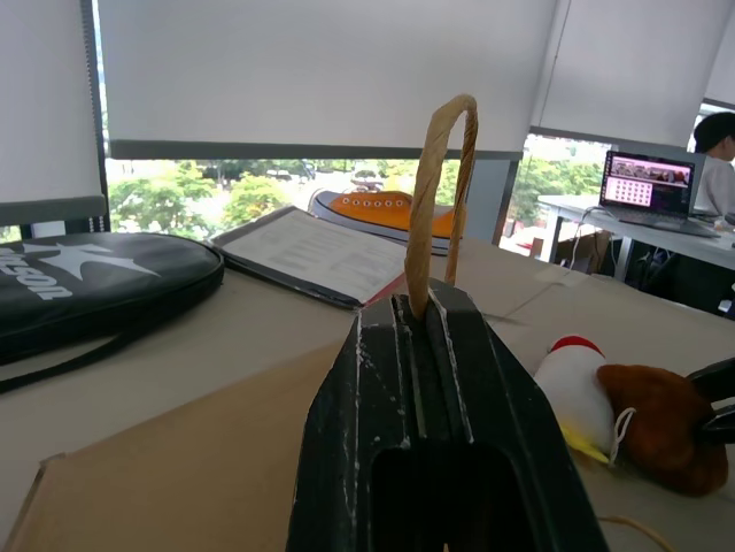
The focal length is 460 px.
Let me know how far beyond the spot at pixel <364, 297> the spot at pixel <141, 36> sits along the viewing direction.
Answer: Approx. 14.4 cm
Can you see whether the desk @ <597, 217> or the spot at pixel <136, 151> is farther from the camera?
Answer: The desk @ <597, 217>
